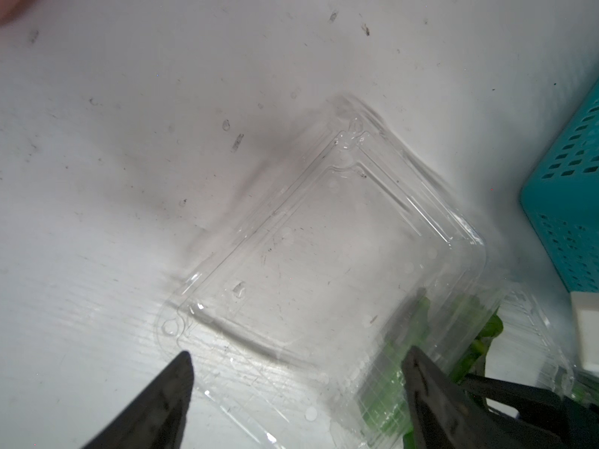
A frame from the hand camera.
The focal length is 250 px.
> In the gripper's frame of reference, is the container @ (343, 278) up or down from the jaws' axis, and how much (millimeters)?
29 down
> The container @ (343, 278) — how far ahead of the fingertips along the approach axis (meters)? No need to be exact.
0.08
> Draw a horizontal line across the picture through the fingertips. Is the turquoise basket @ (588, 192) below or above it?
above
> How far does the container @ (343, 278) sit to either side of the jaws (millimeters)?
36 to the right
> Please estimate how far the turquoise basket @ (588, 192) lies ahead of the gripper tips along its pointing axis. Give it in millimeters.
108
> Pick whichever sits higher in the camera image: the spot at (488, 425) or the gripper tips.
the gripper tips
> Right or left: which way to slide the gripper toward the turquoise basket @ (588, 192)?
right
